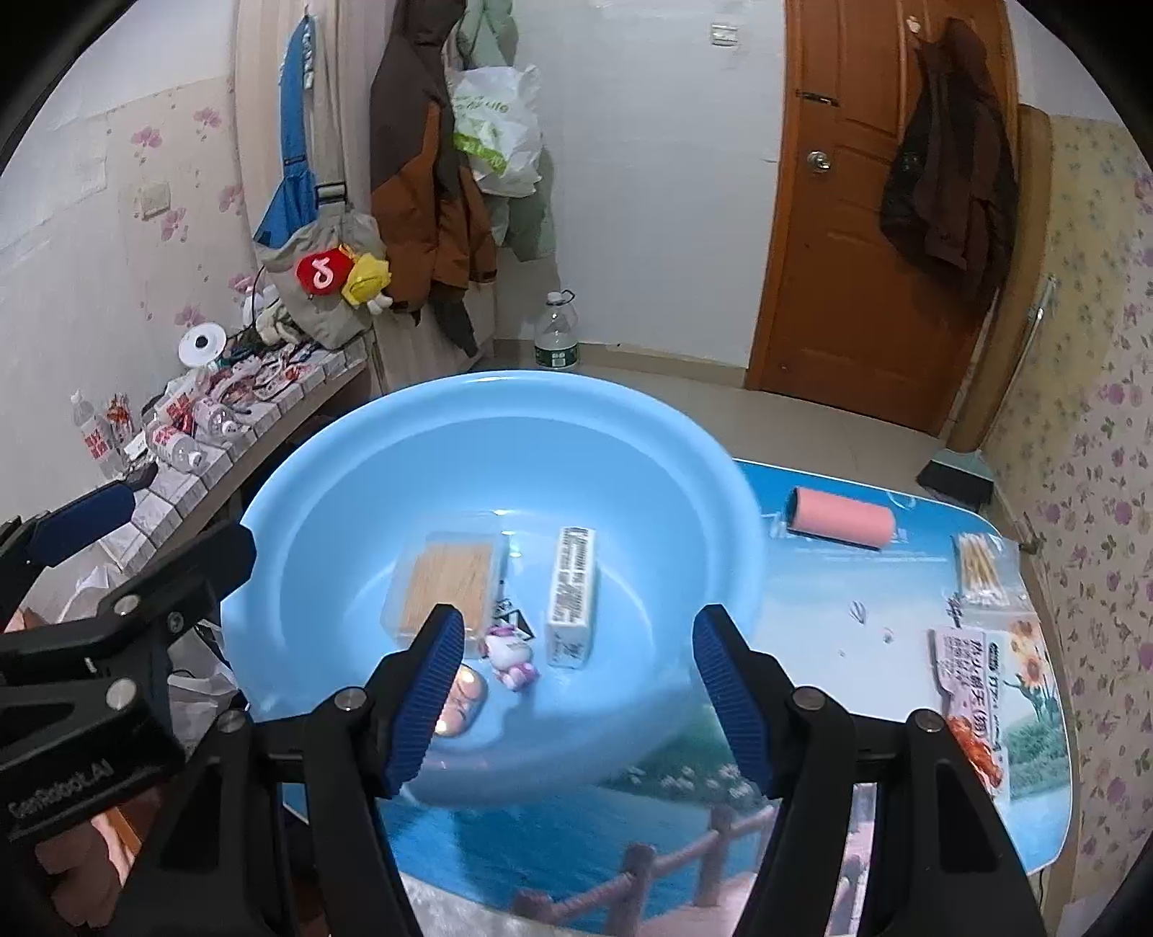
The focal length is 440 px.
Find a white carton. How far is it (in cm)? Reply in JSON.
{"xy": [572, 594], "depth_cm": 21.0}
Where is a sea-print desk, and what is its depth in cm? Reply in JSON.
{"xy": [828, 613], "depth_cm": 25.2}
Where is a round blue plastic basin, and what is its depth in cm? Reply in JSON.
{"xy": [375, 461], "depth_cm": 26.2}
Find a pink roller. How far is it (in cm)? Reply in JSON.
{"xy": [839, 525], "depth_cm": 28.7}
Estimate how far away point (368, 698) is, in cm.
7.2
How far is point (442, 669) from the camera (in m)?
0.096
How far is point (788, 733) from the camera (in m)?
0.065
